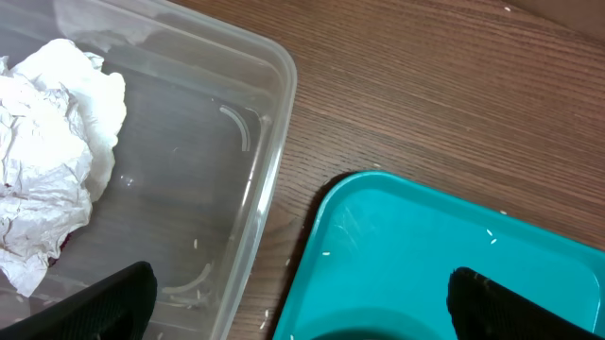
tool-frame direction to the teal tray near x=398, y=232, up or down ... down
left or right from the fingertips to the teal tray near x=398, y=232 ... right
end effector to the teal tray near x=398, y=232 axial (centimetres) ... 14.1
